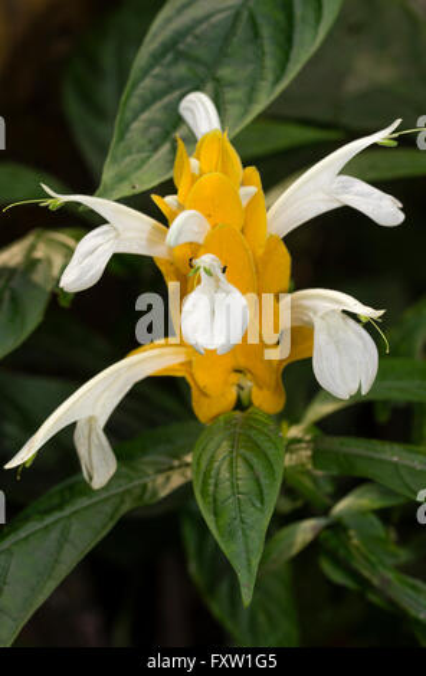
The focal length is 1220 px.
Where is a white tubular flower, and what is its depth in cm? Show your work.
Location: (100, 412)
Endpoints: (10, 468), (163, 347)
Apparent size = √((163 - 10)² + (468 - 347)²) = 195 px
Actual size ≈ 4.7 cm
Distance = focal length · actual size / apparent size = 1220 · 4.7 / 195 = 29.4 cm
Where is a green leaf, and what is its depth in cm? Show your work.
Location: (239, 486)
Endpoints: (239, 413), (245, 604)
Apparent size = √((245 - 239)² + (604 - 413)²) = 191 px
Actual size ≈ 4.5 cm
Distance = focal length · actual size / apparent size = 1220 · 4.5 / 191 = 28.7 cm
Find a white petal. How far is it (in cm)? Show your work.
Location: (317, 187)
Endpoints: (269, 230), (399, 120)
Apparent size = √((399 - 269)² + (230 - 120)²) = 170 px
Actual size ≈ 4.2 cm
Distance = focal length · actual size / apparent size = 1220 · 4.2 / 170 = 30.1 cm
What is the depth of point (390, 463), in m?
0.32
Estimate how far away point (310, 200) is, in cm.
30.3
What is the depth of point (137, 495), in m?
0.33
